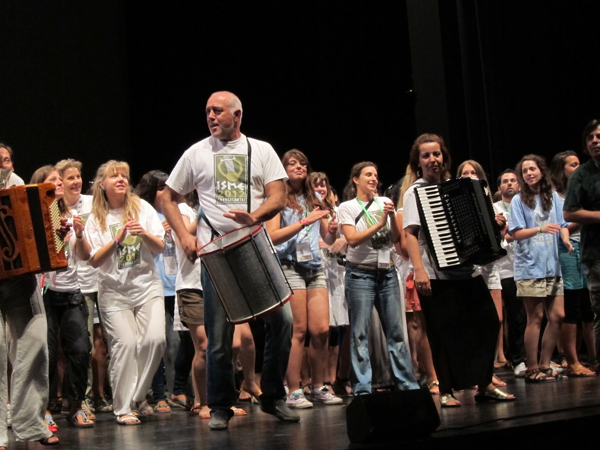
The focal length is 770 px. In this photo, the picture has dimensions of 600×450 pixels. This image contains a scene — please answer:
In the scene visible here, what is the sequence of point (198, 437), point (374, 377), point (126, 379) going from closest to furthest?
point (198, 437) < point (126, 379) < point (374, 377)

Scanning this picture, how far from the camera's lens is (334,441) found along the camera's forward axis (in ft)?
11.1

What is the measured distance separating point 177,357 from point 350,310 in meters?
1.56

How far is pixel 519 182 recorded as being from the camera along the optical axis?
634 cm

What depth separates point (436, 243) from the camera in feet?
14.3

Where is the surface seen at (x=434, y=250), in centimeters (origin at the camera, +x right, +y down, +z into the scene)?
(76, 14, 436)

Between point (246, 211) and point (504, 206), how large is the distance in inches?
143

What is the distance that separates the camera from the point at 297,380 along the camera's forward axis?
209 inches

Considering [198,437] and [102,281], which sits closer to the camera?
[198,437]

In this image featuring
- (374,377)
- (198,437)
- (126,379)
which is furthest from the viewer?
(374,377)

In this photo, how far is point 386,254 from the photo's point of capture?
5395 mm

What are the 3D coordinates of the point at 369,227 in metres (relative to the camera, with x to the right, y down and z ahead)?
(0.50, 0.02, 5.52)

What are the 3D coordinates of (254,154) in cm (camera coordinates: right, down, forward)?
(-25, -39, 423)

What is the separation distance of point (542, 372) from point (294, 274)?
6.92 ft

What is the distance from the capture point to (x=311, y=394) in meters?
5.70

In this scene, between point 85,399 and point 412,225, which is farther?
point 85,399

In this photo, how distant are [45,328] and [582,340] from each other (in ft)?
21.4

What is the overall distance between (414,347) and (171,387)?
2052 millimetres

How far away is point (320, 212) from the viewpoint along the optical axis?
16.6 feet

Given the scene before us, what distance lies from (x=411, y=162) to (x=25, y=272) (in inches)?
94.0

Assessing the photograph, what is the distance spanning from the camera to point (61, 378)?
6.37m

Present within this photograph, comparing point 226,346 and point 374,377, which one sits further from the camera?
point 374,377

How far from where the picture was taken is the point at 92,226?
515 centimetres
